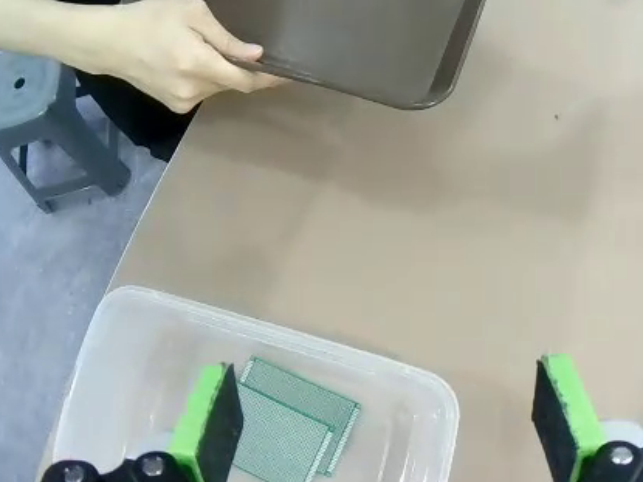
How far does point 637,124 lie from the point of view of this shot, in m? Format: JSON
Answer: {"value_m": 0.605}
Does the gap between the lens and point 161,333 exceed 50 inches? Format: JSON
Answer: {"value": false}
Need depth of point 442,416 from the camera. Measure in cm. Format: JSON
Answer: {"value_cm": 43.7}
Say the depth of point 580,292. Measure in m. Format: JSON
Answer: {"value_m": 0.548}
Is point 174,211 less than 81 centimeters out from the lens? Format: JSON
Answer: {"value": true}
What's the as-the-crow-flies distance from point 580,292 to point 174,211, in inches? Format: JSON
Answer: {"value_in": 17.7}
